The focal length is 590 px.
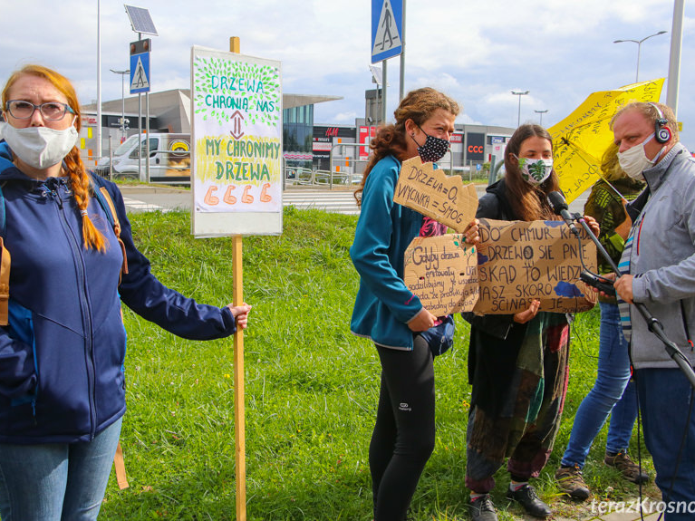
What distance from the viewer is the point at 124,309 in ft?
19.9

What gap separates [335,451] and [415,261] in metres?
1.68

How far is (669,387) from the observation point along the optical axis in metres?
2.38

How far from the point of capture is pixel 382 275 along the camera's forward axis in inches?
93.4

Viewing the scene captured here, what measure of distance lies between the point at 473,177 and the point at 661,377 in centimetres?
3244

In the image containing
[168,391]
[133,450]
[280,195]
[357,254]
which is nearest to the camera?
[357,254]

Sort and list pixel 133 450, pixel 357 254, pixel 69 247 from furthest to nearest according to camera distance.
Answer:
pixel 133 450 → pixel 357 254 → pixel 69 247

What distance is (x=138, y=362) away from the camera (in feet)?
16.1

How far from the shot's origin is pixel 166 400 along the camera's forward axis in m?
4.24

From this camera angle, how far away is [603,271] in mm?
3636

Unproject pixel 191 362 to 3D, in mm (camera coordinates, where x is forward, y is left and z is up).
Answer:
(4970, 1313, -862)

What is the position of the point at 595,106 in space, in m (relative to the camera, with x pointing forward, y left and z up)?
(3.50, -1.46, 0.91)

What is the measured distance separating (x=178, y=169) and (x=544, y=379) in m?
19.6

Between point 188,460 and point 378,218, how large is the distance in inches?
82.3

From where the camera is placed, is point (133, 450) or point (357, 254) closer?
point (357, 254)

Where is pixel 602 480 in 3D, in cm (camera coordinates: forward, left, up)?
(360, -154, -133)

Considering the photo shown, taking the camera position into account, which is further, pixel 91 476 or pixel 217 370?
pixel 217 370

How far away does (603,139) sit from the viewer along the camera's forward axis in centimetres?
349

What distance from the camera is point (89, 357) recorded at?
1.90m

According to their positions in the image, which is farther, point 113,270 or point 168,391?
point 168,391

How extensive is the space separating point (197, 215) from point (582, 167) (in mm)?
2250

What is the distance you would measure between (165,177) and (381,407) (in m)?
19.5

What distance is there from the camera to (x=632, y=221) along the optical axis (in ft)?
9.51
